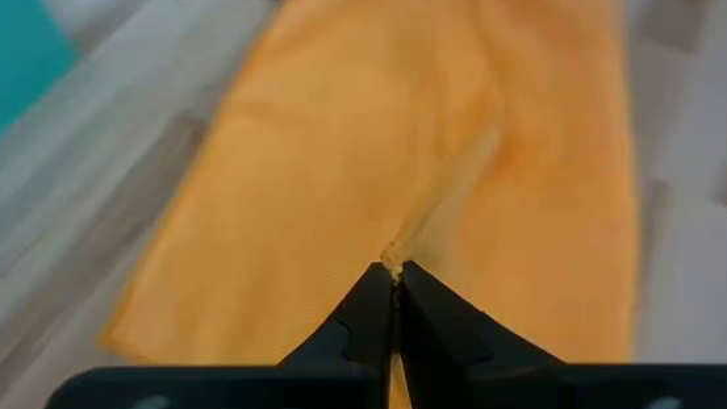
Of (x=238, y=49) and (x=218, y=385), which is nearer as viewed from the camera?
(x=218, y=385)

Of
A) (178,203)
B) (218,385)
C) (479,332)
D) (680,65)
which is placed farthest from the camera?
(680,65)

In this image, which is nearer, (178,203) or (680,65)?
(178,203)

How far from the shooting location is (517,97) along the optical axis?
0.253 m

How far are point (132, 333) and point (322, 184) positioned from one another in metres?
0.118

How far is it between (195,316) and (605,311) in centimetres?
19.2

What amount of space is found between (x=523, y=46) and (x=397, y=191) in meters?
0.131

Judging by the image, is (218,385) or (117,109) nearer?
(218,385)

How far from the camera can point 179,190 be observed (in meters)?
0.234

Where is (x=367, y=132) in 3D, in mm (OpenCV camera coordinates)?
(2, -42, 246)

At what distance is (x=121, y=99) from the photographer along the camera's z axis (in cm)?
26.8

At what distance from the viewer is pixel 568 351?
19.0 cm

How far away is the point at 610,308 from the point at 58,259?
277 millimetres

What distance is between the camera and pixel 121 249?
0.220 metres

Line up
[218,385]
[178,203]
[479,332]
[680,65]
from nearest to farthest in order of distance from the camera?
1. [218,385]
2. [479,332]
3. [178,203]
4. [680,65]

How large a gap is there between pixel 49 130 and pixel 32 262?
0.290ft

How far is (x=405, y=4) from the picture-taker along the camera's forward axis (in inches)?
11.51

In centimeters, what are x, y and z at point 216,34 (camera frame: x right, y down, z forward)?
(-10.3, -11.8, 29.3)

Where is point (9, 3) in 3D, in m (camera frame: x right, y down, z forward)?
(-0.202, -0.115, 0.236)

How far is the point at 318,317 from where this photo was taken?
201 millimetres

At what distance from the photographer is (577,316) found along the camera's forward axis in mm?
197

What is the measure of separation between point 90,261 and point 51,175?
66 millimetres

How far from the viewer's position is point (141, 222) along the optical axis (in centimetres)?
22.7
